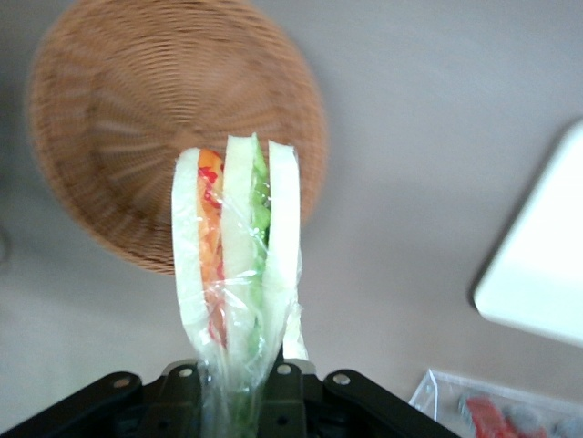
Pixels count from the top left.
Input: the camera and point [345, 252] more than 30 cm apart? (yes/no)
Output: Yes
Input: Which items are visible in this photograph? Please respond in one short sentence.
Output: The photograph shows a woven basket, a wrapped sandwich, a white object with a rounded corner, a clear container with red contents and a black gripper.
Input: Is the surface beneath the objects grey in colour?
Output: Yes, it is grey.
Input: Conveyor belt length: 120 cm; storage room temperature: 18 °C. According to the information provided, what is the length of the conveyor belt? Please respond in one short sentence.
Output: The conveyor belt is 120 cm long.
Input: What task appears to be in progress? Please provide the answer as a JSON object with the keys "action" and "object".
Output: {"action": "holding or moving", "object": "wrapped sandwich"}
